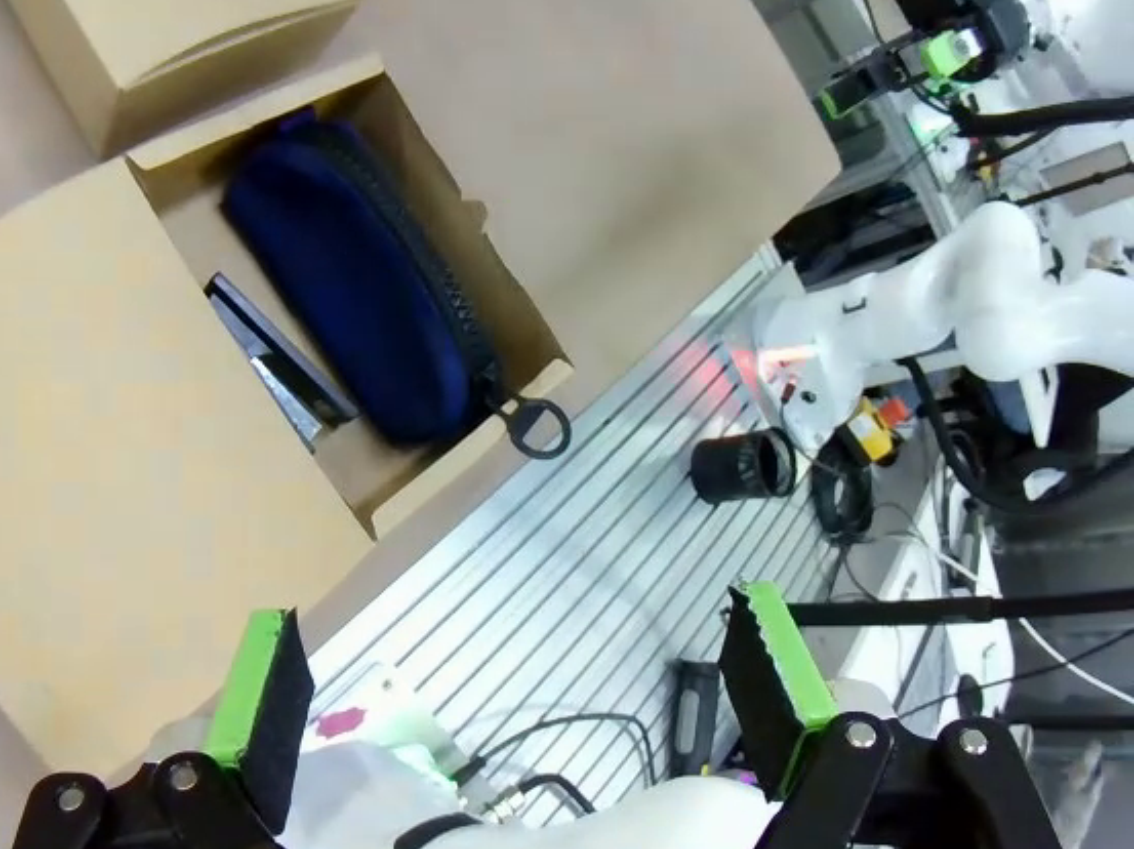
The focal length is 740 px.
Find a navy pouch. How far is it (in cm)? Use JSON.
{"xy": [316, 210], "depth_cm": 42.3}
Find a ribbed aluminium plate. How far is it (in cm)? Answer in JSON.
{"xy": [556, 605], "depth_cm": 72.9}
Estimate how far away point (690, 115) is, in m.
0.742
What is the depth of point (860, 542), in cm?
104.2
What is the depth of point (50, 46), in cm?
36.3
